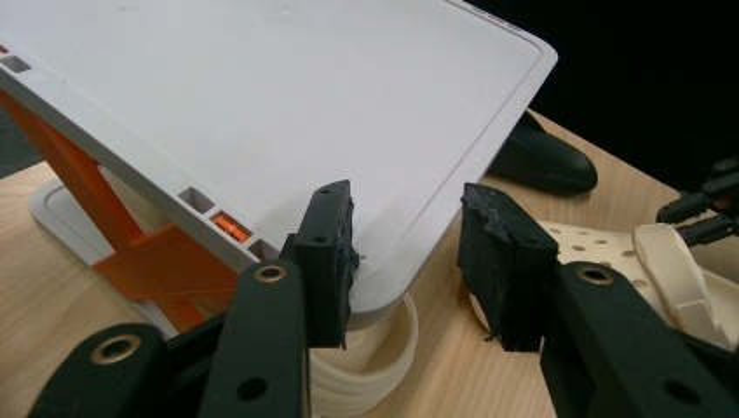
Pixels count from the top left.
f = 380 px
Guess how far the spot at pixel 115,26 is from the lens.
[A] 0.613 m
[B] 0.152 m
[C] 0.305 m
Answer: B
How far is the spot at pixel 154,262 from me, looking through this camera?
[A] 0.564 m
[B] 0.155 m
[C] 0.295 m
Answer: B
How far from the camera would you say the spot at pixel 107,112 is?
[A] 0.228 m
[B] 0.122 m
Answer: B
